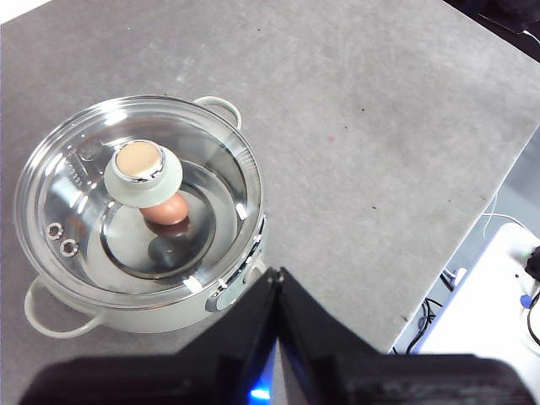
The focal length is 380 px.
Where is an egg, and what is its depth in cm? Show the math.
Position in the image: (169, 209)
Endpoints: (149, 220), (187, 204)
Span in the image = sqrt((187 - 149)**2 + (220 - 204)**2) = 41 px
Real span ~ 4.6 cm
Depth = focal length * real span / span in the image = 380 * 4.6 / 41 = 42.6 cm
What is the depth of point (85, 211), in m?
0.44
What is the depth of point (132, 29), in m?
0.66
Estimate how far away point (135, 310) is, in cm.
34.6
